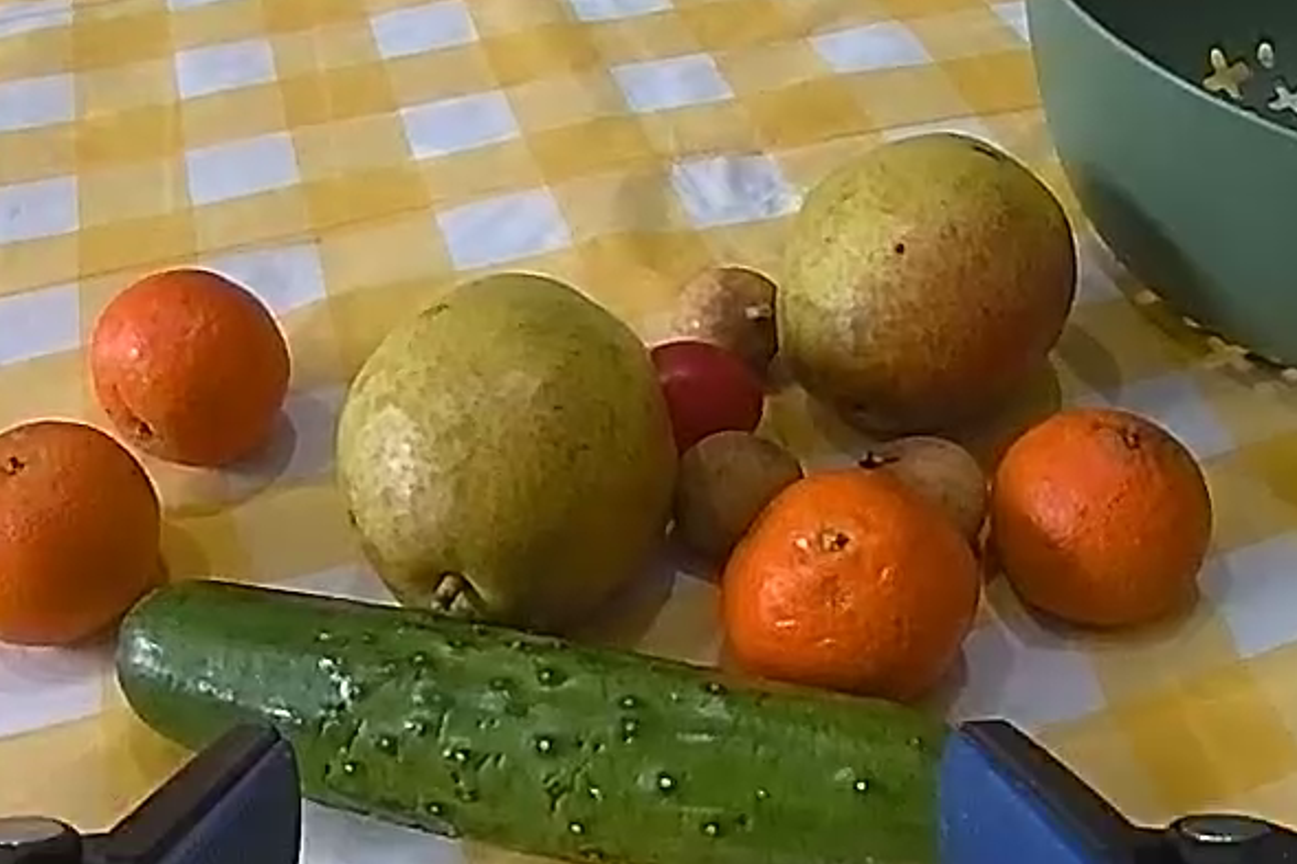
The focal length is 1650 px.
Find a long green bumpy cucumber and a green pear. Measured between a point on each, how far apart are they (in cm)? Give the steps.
Long green bumpy cucumber: pixel (416, 720), depth: about 26.8 cm
Green pear: pixel (502, 440), depth: about 29.0 cm
Gap in the image plane: about 4.8 cm
Depth gap = 29.0 - 26.8 = 2.2 cm
Total distance = sqrt(gap in the image plane^2 + depth gap^2) = sqrt(4.8^2 + 2.2^2) = 5.3 cm
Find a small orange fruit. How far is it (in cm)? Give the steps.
Pixel: (856, 590)
Edges: (727, 559), (979, 602)
Apparent size = sqrt((979 - 727)^2 + (602 - 559)^2) = 256 px
Physical size: about 4.7 cm
Depth = focal length * physical size / apparent size = 1650 * 4.7 / 256 = 30.3 cm
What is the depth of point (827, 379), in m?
0.344
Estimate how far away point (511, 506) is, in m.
0.289
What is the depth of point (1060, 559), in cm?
30.8
